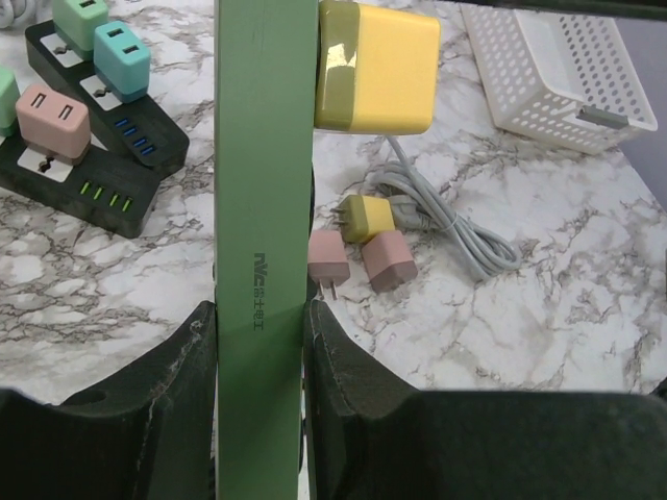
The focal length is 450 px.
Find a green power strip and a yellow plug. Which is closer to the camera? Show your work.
Green power strip: pixel (265, 28), depth ≈ 11.4 cm
Yellow plug: pixel (364, 213), depth ≈ 42.0 cm
Comparison: 11.4 < 42.0
Closer: green power strip
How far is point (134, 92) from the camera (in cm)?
36.3
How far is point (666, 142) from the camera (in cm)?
67.4
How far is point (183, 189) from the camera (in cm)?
39.4
